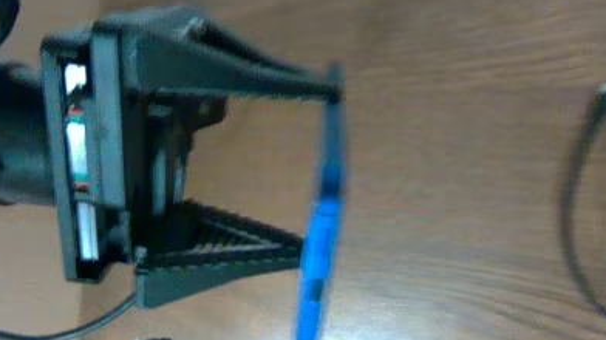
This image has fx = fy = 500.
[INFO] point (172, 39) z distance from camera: 17.3 cm.
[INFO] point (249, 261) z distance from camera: 22.1 cm.
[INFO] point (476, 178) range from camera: 35.7 cm.
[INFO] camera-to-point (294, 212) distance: 50.2 cm.
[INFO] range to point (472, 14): 37.1 cm.
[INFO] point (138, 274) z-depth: 20.8 cm.
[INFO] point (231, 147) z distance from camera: 59.0 cm.
